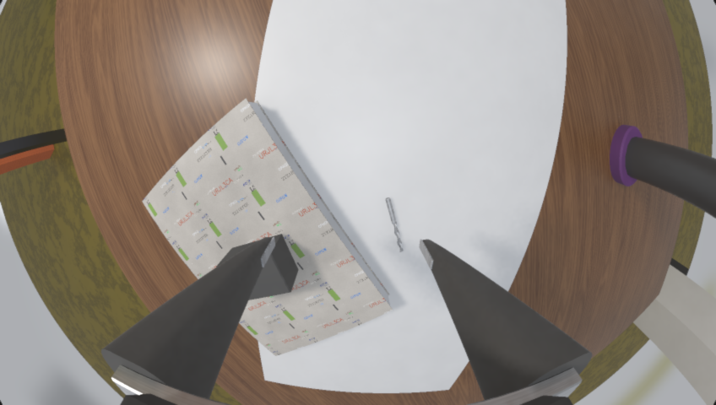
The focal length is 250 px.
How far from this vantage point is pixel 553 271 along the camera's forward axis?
0.28 meters

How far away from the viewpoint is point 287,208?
0.21m

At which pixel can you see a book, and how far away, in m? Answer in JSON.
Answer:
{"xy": [255, 204], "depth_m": 0.209}

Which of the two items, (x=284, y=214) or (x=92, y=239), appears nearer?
(x=284, y=214)

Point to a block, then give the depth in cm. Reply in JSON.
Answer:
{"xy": [273, 271], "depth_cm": 18.8}

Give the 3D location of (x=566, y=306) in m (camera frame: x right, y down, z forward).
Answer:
(0.356, 0.179, 0.307)

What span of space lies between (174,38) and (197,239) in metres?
0.22

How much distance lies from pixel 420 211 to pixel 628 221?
0.41 metres

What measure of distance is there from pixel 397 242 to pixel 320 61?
0.19m

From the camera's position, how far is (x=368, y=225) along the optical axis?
24.7 centimetres

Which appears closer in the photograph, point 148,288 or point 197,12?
point 197,12

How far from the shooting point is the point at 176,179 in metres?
0.20

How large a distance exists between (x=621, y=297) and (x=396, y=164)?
24.51 inches

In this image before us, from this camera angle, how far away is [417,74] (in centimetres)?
20.4

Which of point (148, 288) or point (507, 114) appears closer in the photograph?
point (507, 114)

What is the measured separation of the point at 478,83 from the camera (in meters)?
0.20

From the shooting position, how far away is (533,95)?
0.680 ft

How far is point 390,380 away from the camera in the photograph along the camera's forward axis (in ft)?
1.08

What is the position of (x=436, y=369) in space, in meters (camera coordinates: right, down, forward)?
(0.124, 0.264, 0.327)
